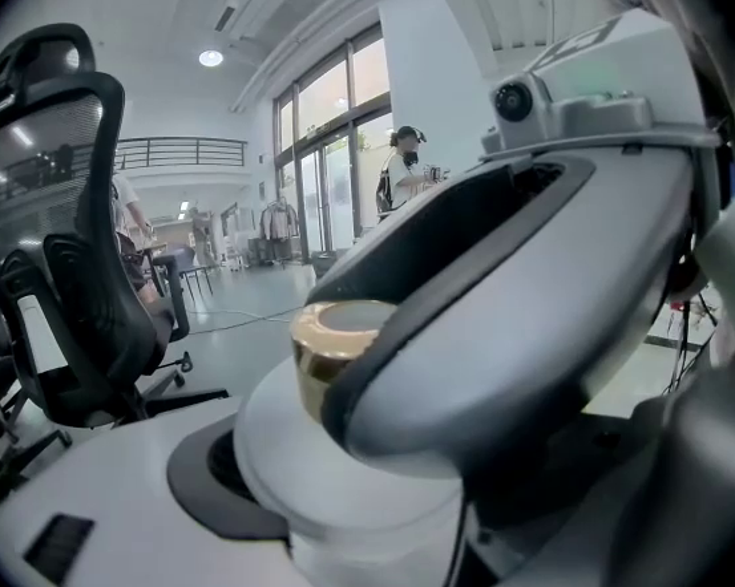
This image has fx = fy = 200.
Query: Range to the spot at 368,149? Tell me briefly.
Result: 2.75 metres from the camera.
Query: Range to the spot at 277,230? Tell me briefly.
Result: 3.78 metres from the camera.
Query: Range to the spot at 230,215? Tell me briefly.
Result: 3.88 metres from the camera.
Query: Range to the spot at 182,361? Tell me briefly.
Result: 0.51 metres from the camera.
Query: Range to the spot at 360,186? Tell me briefly.
Result: 3.02 metres from the camera.
Query: Range to the spot at 258,288? Tell me briefly.
Result: 2.47 metres from the camera.
Query: How long would a straight line from the spot at 464,117 to the spot at 258,288 be? Answer in a sentence.
Result: It's about 3.19 metres.
Query: what depth is the spot at 464,117 at
Tell me briefly.
Result: 1.60 metres, roughly.
